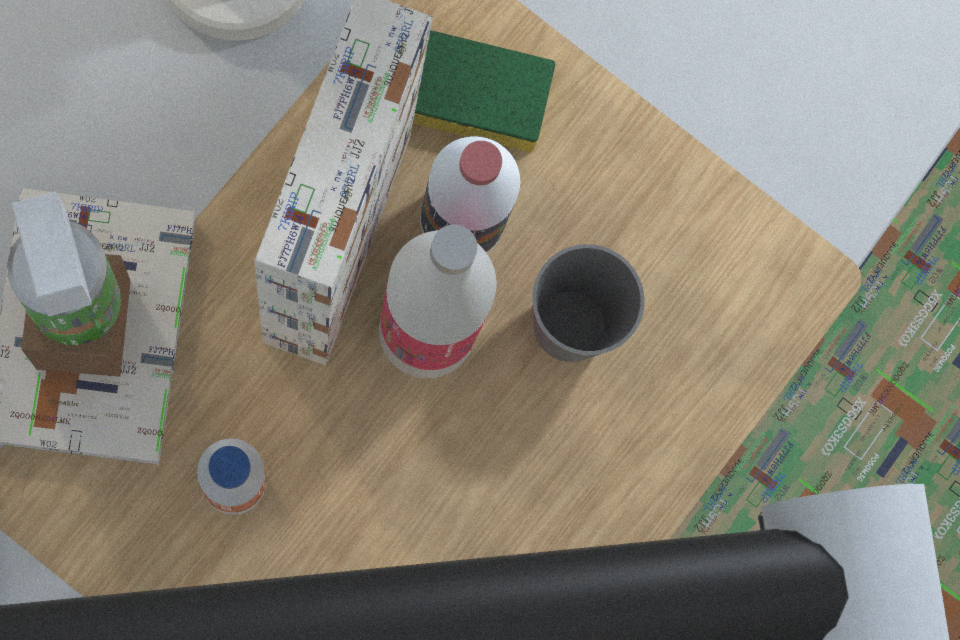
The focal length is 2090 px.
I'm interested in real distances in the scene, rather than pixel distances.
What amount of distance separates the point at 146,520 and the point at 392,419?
0.205 metres

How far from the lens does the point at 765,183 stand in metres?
1.697

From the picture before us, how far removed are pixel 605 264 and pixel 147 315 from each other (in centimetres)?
35.6

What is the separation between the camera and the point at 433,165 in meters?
1.541

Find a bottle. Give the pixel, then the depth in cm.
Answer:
(232, 476), 150.9 cm

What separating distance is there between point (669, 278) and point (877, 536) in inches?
27.46

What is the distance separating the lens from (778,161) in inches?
66.99

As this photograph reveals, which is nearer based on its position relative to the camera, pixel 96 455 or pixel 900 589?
pixel 900 589

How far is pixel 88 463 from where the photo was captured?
5.278 feet

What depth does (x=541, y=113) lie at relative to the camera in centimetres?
165.4

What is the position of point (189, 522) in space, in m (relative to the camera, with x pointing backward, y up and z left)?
(-1.607, -0.156, 0.223)

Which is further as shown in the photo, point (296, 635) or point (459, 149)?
point (459, 149)

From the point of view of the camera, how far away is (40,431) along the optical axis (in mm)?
1592

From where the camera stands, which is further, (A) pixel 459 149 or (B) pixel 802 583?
(A) pixel 459 149

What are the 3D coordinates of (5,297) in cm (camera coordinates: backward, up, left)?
(-160.9, 1.7, 36.5)

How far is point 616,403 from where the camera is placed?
1653 mm

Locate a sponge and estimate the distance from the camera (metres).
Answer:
(483, 91), 1.653 metres

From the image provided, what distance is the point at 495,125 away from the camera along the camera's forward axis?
164.9 cm

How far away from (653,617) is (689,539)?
0.057 metres
